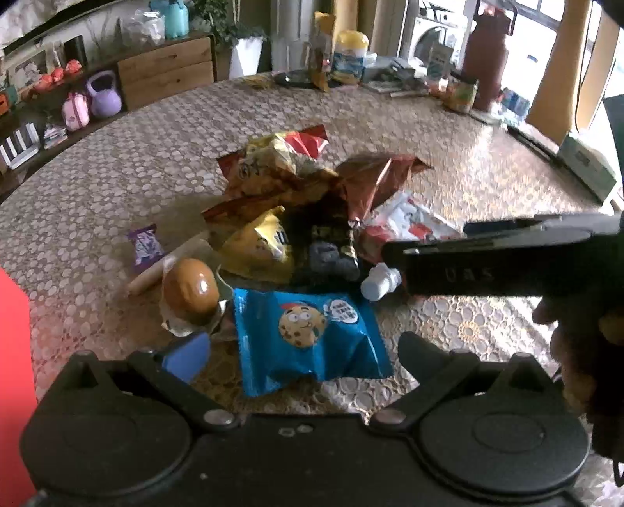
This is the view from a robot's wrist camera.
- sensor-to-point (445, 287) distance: 124 millimetres
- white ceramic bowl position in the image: Can't see any white ceramic bowl
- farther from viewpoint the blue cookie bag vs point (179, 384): The blue cookie bag
